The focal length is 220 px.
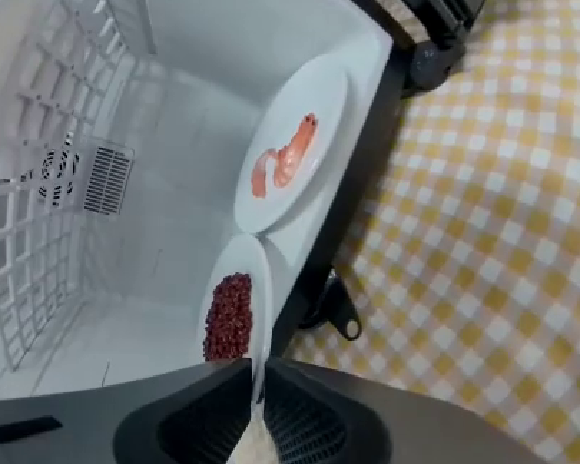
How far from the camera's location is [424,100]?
0.484 feet

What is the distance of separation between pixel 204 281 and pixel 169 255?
6.8 cm

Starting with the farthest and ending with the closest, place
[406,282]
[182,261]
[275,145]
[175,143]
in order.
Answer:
1. [182,261]
2. [175,143]
3. [275,145]
4. [406,282]

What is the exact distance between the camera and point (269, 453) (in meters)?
0.17

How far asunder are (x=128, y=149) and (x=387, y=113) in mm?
292

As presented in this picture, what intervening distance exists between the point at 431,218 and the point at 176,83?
31.2cm

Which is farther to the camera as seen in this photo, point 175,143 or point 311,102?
point 175,143

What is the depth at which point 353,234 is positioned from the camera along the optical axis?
0.595ft

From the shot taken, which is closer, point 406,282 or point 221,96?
point 406,282

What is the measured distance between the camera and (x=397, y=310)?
13.0 cm

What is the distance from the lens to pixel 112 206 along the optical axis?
0.24 metres

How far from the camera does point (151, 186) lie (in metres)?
0.26

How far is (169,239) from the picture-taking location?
283mm

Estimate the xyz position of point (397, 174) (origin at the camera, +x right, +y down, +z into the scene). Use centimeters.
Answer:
(8.2, -4.4, 15.9)

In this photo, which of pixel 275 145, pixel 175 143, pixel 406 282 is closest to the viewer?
pixel 406 282

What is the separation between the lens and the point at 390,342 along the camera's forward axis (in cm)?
12.5

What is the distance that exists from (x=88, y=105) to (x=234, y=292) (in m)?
0.26

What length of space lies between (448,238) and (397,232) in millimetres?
37

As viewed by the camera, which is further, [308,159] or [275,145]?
[275,145]

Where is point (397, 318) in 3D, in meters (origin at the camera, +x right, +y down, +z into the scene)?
(0.070, 0.054, 0.128)

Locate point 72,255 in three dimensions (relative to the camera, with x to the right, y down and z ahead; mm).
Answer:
(-308, 26, 217)

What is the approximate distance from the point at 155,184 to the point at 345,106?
0.829 ft

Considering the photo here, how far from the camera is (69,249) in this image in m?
0.21
